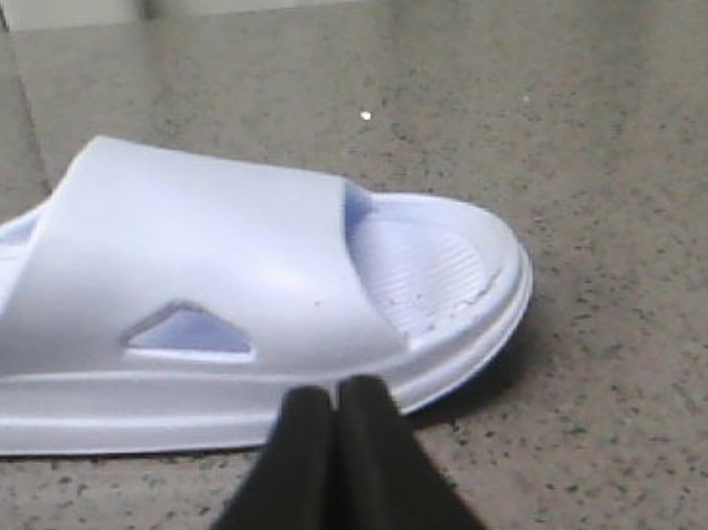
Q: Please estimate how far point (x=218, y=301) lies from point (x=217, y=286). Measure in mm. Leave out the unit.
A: 4
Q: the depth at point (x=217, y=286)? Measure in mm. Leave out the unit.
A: 228
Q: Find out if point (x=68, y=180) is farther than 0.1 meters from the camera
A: Yep.
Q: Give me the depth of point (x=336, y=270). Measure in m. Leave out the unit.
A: 0.232
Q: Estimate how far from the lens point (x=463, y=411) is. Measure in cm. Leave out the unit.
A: 24.4
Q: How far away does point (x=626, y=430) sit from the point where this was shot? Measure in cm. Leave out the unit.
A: 23.1
